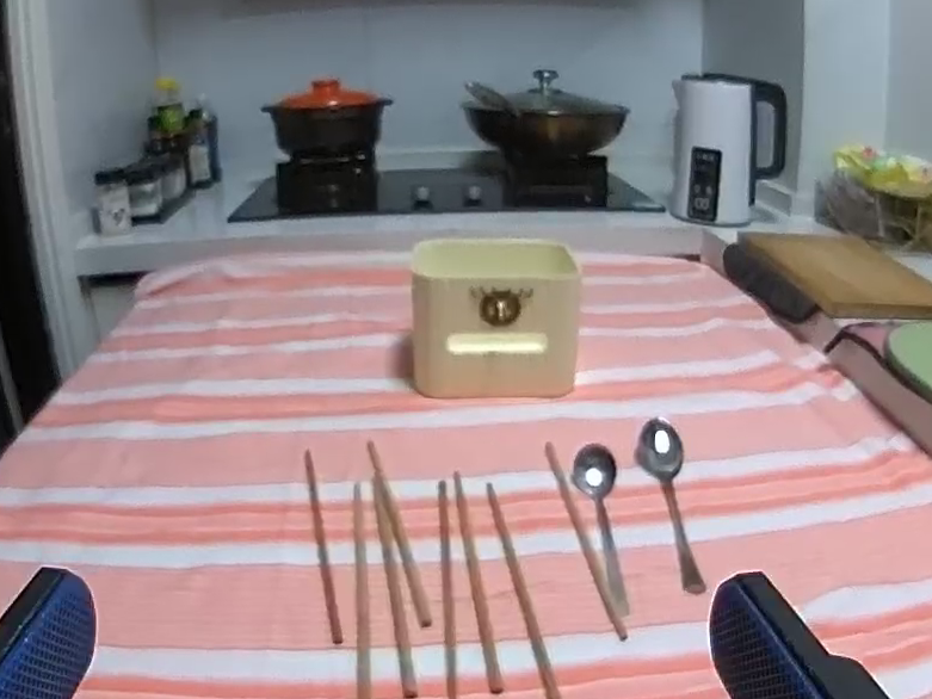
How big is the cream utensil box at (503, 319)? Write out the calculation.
Physical span ≈ 15.8 cm
Edge pixels: (413, 319), (578, 319)
Span in the image = 578 - 413 = 165 px
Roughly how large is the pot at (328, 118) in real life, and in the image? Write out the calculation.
Physical span ≈ 20.1 cm
Edge pixels: (273, 121), (380, 114)
Span in the image = √((380 - 273)² + (121 - 114)²) = 107 px
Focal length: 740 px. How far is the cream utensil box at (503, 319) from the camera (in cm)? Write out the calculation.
Depth = focal length × physical span / span in the image = 740 × 15.8 / 165 = 70.9 cm
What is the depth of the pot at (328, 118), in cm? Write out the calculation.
Depth = focal length × physical span / span in the image = 740 × 20.1 / 107 = 139.0 cm
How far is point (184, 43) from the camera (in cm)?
152.9
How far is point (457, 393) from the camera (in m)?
0.722
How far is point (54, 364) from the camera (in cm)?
114.3
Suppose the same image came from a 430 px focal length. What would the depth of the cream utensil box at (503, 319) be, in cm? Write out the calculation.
Depth = focal length × physical span / span in the image = 430 × 15.8 / 165 = 41.2 cm
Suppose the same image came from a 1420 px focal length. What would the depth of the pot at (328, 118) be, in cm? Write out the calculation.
Depth = focal length × physical span / span in the image = 1420 × 20.1 / 107 = 266.7 cm
